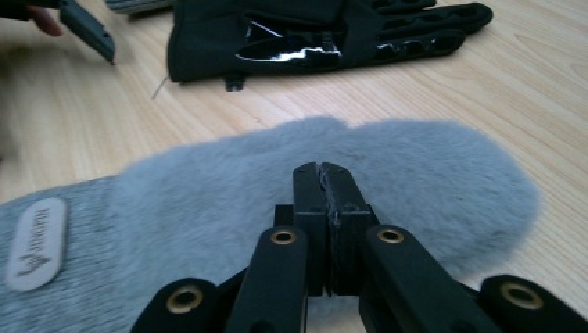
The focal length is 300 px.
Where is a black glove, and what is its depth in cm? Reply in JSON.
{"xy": [237, 38], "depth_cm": 20.4}
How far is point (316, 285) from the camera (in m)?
0.077
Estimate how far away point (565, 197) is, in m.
0.145
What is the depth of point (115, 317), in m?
0.106
